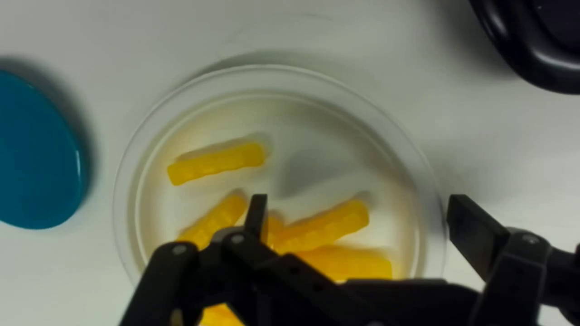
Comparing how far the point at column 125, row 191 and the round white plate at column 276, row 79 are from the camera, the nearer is the round white plate at column 276, row 79.
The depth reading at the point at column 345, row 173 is 6.7 inches.
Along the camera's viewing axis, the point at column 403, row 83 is 6.1 inches out.
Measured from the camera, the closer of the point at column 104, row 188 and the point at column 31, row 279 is the point at column 104, row 188.
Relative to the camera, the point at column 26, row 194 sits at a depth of 8.0 inches.
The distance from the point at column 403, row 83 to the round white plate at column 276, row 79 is 2.3 inches.
